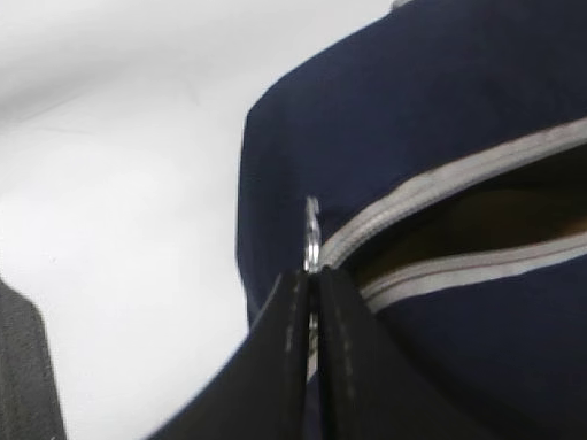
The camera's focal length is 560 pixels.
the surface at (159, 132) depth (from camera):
18.6 inches
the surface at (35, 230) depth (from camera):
17.2 inches
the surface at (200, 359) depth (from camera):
14.1 inches
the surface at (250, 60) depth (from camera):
19.9 inches
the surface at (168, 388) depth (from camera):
13.8 inches
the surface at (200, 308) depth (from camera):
14.9 inches
